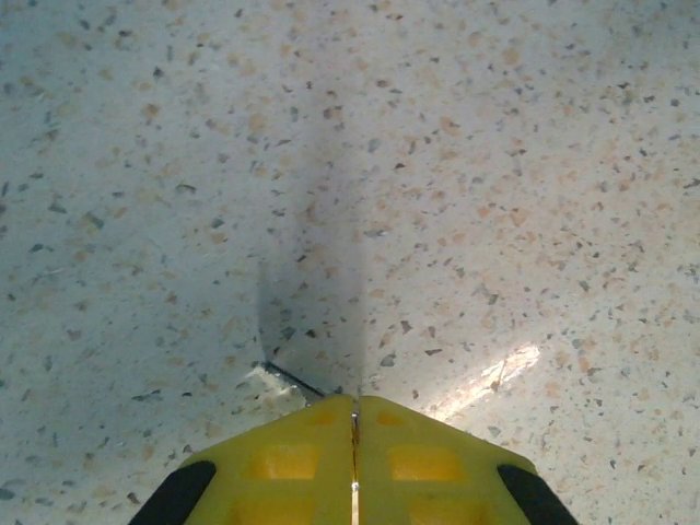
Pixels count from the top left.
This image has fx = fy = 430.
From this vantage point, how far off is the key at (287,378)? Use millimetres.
107 mm, roughly.
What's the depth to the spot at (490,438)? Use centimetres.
The depth is 11.5 cm.
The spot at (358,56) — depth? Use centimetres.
10.3 cm from the camera.
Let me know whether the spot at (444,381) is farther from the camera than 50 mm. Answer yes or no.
yes
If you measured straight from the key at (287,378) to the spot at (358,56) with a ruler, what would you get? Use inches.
Close to 3.2 in.
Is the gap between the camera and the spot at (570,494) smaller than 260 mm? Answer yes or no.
yes
